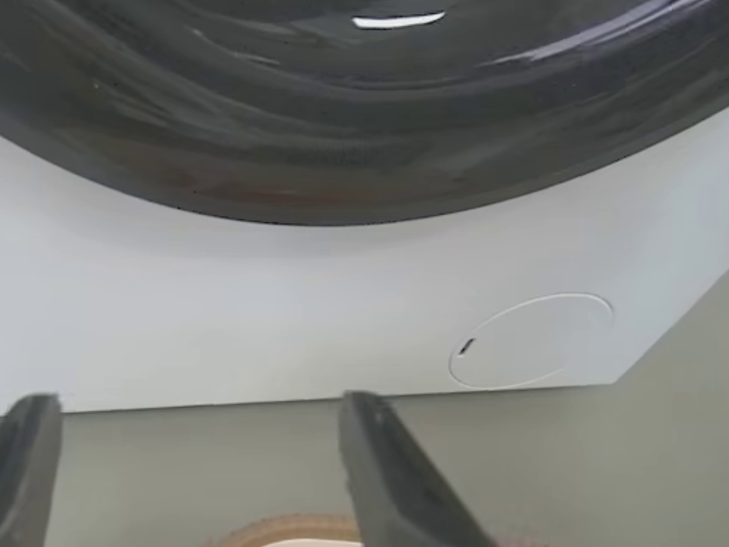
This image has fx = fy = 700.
Check if the spot at pixel (184,100) is closer to camera than the spot at pixel (294,397). Yes or no? Answer: Yes.
how far is it the spot at pixel (673,340) to the spot at pixel (463,112)
Use inches. Answer: Close to 18.2 inches.
Depth to the spot at pixel (606,497), please. Use inches. Answer: About 22.0 inches.
